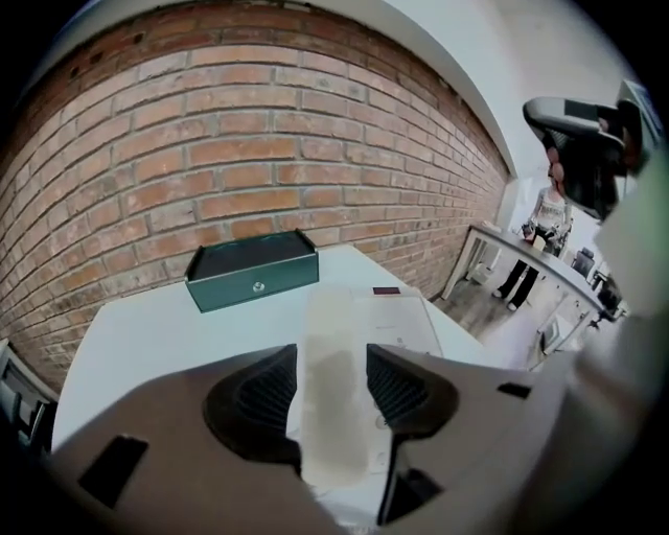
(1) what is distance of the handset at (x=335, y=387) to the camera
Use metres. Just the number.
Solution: 0.157
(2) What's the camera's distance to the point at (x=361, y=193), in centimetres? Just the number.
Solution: 45.0
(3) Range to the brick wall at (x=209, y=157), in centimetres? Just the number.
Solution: 23.2
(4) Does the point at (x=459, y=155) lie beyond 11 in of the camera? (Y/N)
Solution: Y
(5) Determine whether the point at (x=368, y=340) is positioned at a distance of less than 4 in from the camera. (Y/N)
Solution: N
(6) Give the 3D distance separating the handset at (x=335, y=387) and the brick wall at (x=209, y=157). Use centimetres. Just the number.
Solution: 45.2
